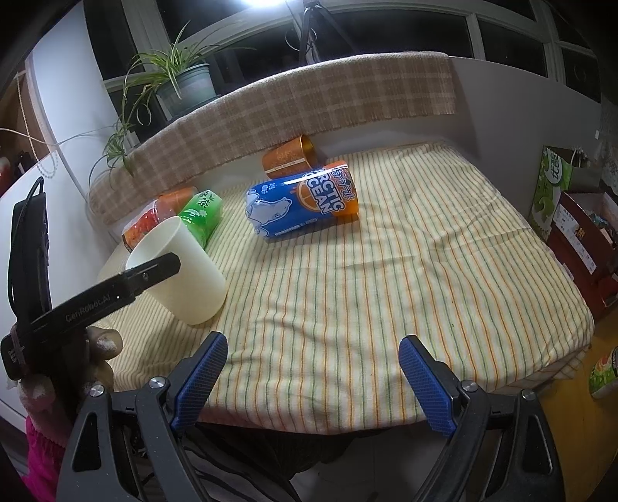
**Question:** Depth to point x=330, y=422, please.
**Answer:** 14.0 cm

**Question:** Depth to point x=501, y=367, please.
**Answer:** 11.7 cm

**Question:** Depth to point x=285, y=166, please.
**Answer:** 38.2 cm

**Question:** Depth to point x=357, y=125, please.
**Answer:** 36.9 cm

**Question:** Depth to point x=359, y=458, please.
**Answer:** 53.4 cm

